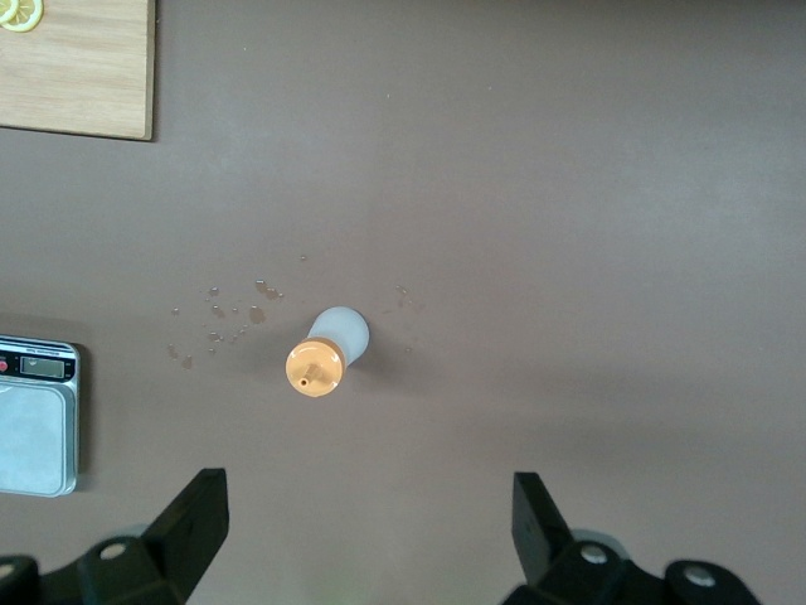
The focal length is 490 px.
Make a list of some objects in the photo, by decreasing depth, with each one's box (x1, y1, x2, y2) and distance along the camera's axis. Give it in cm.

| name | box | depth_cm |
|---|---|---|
| silver digital scale | [0, 335, 79, 498] | 60.5 |
| wooden cutting board | [0, 0, 155, 140] | 55.6 |

